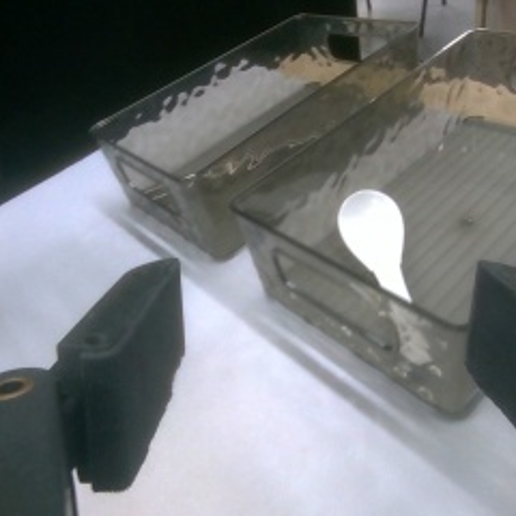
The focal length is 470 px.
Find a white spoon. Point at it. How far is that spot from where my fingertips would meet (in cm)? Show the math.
Where the fingertips would meet: pixel (320, 285), depth ≈ 11.2 cm
White spoon: pixel (370, 220), depth ≈ 31.5 cm
Forward = object depth − fingertip depth = 31.5 − 11.2 = 20.3 cm
Right of the fingertips ≈ 5.0 cm
Down from the fingertips ≈ -3.2 cm
Total distance = √(forward² + right² + down²) = √(20.3² + 5.0² + (-3.2)²) = 21.2 cm
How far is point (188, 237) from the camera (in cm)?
36.6
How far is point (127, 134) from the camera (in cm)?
41.2
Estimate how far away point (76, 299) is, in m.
0.355
